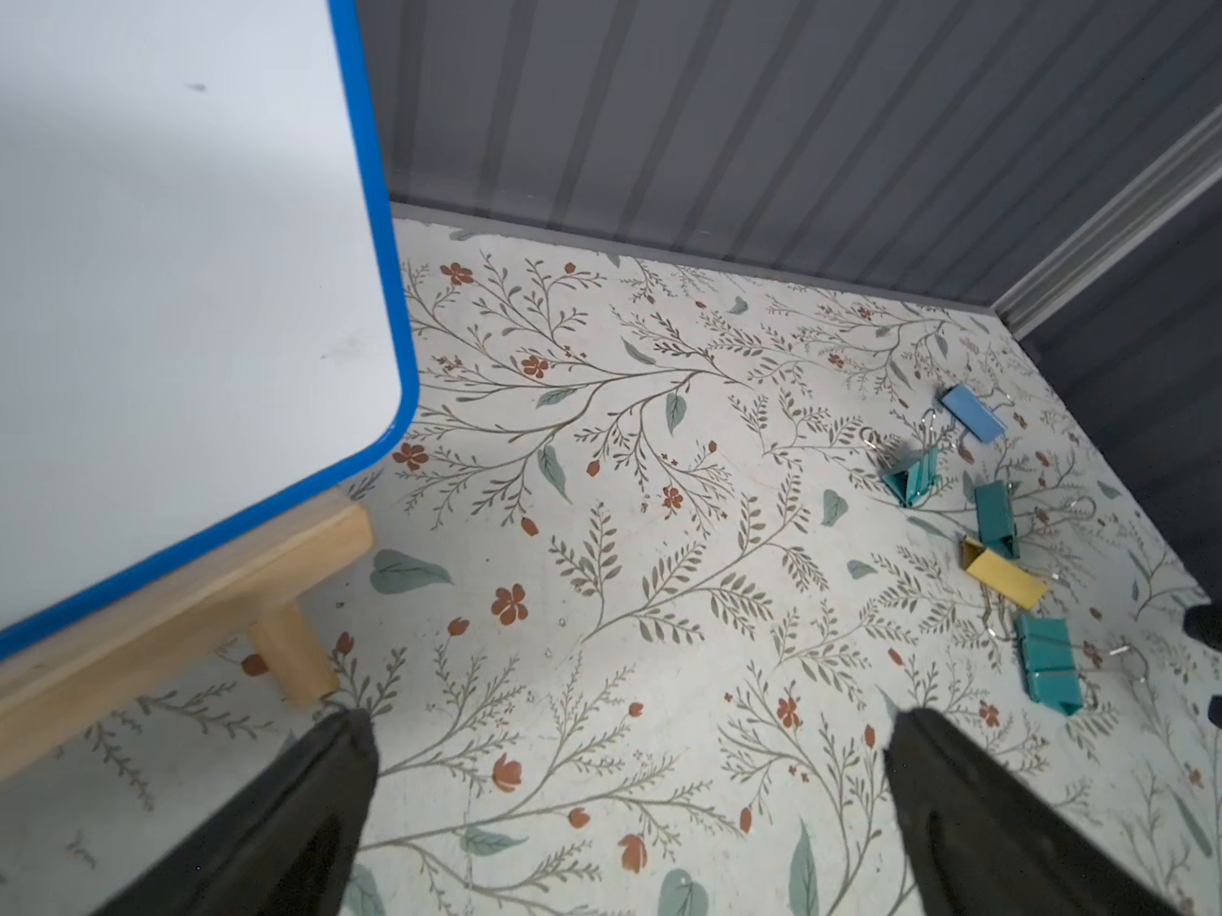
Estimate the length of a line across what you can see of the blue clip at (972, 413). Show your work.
True size ≈ 5.4 cm
Edges: (949, 390), (997, 438)
Size in the image = √((997 − 949)² + (438 − 390)²) = 68 px
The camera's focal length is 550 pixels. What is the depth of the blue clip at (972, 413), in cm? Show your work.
Distance = focal length × true size / size in the image = 550 × 5.4 / 68 = 43.7 cm
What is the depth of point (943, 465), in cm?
42.5
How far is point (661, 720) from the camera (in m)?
0.239
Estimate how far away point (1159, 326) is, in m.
0.568
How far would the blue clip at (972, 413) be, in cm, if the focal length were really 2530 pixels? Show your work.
Distance = focal length × true size / size in the image = 2530 × 5.4 / 68 = 200.9 cm
